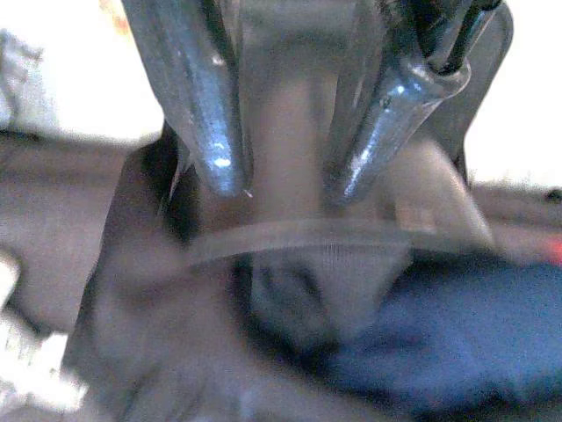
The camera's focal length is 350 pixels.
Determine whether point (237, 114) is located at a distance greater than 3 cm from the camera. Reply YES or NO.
YES
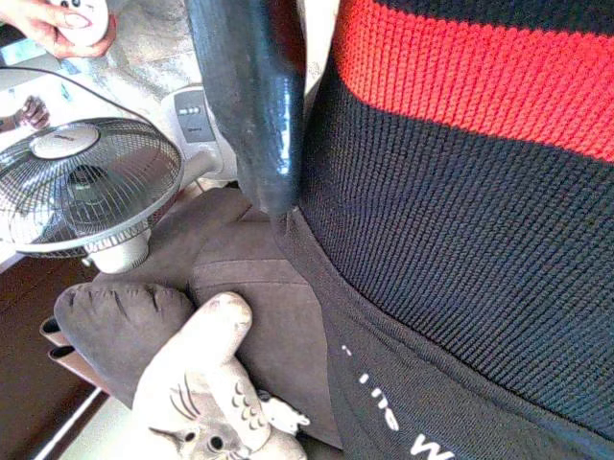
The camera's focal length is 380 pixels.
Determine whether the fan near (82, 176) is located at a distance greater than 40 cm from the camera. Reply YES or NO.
YES
